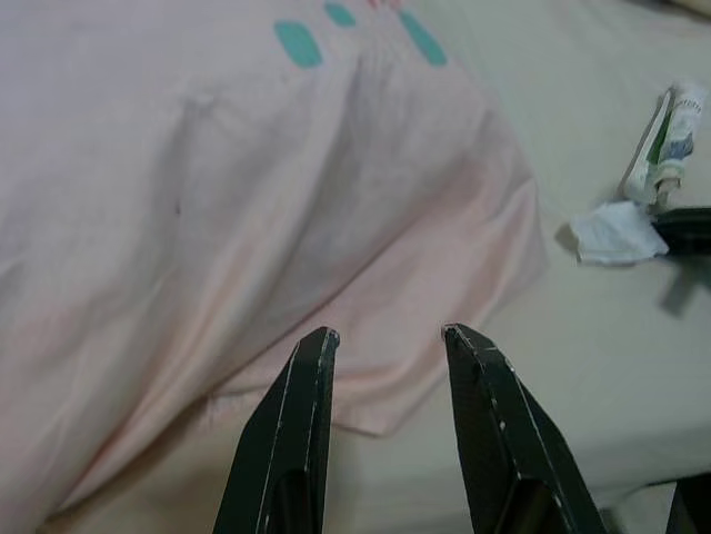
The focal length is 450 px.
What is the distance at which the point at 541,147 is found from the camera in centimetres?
36.2

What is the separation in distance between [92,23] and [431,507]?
0.899 ft

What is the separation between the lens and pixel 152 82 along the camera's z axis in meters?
0.16

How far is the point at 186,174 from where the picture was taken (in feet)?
0.53

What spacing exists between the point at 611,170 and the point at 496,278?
0.539 feet

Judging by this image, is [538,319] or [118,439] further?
[538,319]

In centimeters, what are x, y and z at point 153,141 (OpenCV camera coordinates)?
(-7.1, -4.5, 15.6)

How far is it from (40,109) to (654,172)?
382 millimetres

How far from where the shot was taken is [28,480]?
13.6cm

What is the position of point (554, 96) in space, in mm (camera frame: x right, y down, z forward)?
(176, -156, 404)

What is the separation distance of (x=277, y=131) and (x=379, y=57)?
0.231ft

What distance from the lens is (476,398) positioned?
0.283 ft

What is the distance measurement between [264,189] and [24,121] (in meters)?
0.08

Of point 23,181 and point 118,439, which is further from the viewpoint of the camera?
point 118,439

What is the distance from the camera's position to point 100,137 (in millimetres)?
150

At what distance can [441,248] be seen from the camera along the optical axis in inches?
10.78

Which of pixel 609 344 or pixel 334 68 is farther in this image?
pixel 609 344

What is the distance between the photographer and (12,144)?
14.1 cm

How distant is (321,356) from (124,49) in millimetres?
142

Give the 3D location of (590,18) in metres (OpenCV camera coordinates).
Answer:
(0.250, -0.273, 0.485)

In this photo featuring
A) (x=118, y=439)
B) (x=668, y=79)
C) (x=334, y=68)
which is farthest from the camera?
(x=668, y=79)

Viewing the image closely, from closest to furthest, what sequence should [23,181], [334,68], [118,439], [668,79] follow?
[23,181], [118,439], [334,68], [668,79]

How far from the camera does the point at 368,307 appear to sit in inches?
10.23
